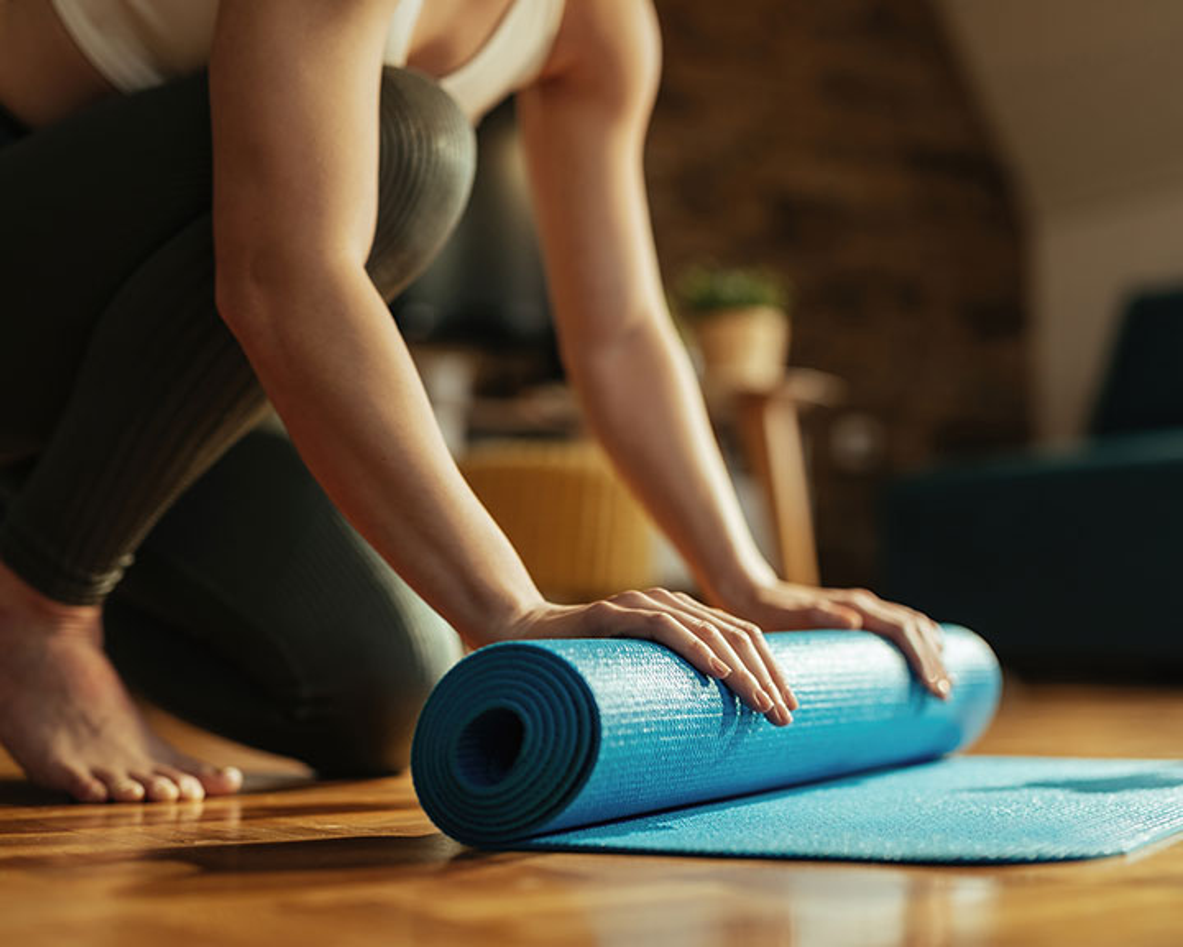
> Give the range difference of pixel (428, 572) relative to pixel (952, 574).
around -2.13 m
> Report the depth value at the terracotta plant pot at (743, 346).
around 3.30 m
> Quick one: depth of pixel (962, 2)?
around 4.36 m
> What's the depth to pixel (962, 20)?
around 4.40 m
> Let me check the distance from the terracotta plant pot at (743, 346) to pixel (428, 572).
around 2.12 m
